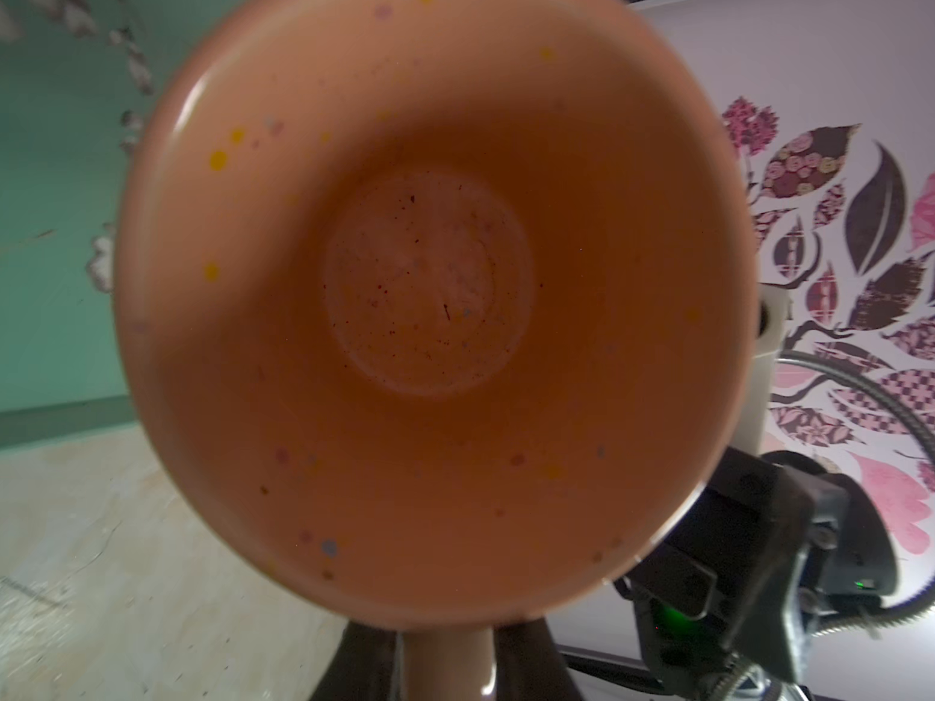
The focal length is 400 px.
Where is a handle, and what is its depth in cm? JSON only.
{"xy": [445, 666], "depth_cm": 5.9}
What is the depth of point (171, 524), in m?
0.241
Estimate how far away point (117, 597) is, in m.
0.210
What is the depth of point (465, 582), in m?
0.067
